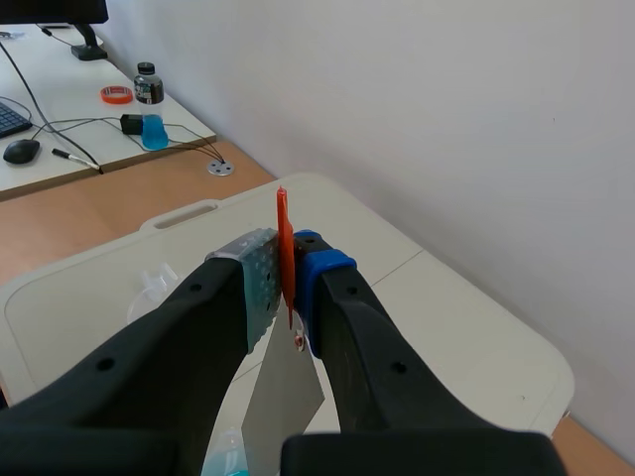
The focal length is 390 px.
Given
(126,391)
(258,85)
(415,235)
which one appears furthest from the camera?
(258,85)

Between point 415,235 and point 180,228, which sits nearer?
point 180,228

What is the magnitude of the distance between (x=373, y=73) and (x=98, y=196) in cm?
68.7

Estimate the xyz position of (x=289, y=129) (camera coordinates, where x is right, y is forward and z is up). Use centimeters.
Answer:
(-8.2, 94.5, 25.9)

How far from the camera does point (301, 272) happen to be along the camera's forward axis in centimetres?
11.2

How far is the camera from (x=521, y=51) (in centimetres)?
52.5

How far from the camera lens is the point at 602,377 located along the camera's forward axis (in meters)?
0.625

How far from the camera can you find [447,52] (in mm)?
597

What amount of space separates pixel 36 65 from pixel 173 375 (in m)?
1.667

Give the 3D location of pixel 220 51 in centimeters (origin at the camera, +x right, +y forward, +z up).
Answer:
(-26.9, 101.4, 48.6)

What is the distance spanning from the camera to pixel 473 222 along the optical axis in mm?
683

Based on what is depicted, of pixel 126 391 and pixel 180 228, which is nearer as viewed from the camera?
pixel 126 391

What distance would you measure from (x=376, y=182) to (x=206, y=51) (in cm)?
63.6

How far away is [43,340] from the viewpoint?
422mm

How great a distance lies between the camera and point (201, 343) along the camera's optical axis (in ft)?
0.274

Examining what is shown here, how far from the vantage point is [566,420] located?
0.694 m

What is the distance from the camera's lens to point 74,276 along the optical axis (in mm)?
485

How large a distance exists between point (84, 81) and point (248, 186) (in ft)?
2.487

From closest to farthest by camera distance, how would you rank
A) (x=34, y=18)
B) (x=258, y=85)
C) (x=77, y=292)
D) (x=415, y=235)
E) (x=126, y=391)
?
(x=126, y=391)
(x=77, y=292)
(x=415, y=235)
(x=258, y=85)
(x=34, y=18)

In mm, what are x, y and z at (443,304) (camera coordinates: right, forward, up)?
(171, 554, -99)

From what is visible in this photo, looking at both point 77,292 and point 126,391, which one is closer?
point 126,391

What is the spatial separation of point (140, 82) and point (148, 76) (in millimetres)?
26

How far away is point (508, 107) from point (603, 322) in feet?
1.179
